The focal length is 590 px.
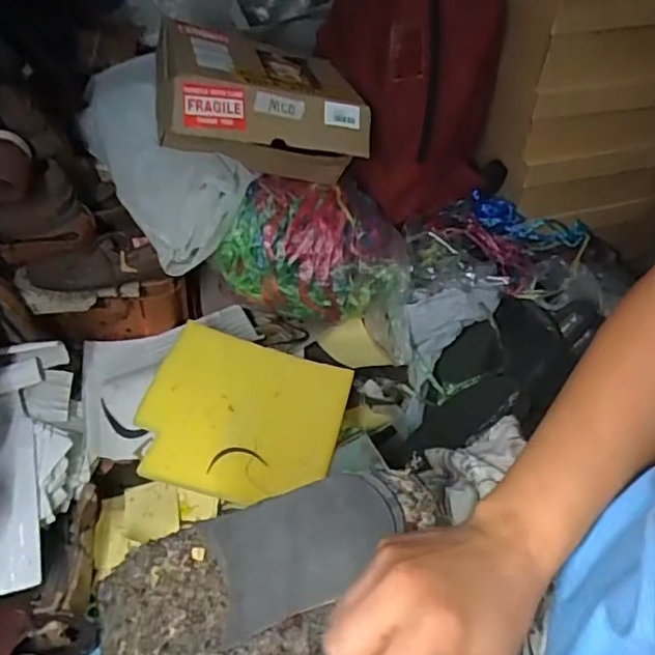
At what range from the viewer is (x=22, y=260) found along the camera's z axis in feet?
2.723

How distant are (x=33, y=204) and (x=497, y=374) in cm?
69.4

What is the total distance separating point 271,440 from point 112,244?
38.3 centimetres

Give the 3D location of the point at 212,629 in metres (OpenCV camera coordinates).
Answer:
(-0.075, 0.198, 0.389)

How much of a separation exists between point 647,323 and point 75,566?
2.457 feet

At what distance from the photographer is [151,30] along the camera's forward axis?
1.018 m

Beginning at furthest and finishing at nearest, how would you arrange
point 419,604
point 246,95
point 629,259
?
point 629,259
point 246,95
point 419,604

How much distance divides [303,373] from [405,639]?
0.596 metres

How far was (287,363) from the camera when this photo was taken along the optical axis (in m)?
0.873

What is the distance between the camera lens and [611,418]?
349 mm

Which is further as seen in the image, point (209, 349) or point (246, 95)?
point (209, 349)

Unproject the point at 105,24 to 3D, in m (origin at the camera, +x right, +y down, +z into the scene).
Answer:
(-0.378, -0.515, 1.008)

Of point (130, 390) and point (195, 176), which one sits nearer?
point (195, 176)

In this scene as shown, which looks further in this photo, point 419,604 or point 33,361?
point 33,361

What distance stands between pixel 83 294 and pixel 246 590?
59.0cm

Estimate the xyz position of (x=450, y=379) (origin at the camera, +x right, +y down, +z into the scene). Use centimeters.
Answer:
(19.9, 8.5, 96.2)

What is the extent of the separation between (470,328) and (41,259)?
655 millimetres

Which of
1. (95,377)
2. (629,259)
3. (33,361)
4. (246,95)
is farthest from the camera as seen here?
(629,259)

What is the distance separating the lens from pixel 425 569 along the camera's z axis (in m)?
0.301

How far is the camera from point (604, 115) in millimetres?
838

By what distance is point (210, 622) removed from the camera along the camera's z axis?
15.42 inches

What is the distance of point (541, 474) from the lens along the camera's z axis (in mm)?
343

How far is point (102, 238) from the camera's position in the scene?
2.908ft
